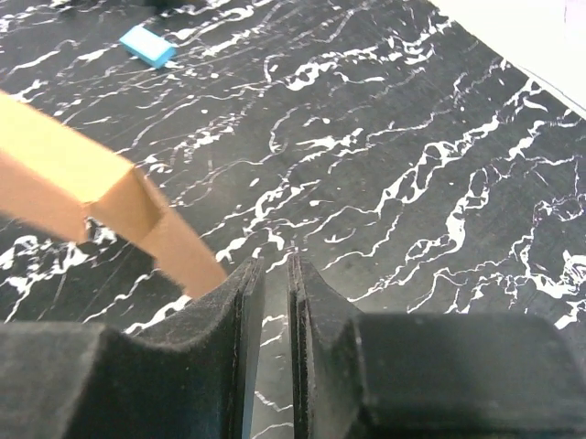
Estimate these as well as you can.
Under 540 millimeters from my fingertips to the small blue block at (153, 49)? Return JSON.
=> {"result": true}
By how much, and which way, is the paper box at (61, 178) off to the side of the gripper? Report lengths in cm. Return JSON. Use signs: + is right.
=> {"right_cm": -10.9}
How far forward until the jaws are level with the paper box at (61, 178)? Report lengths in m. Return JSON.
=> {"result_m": 0.053}
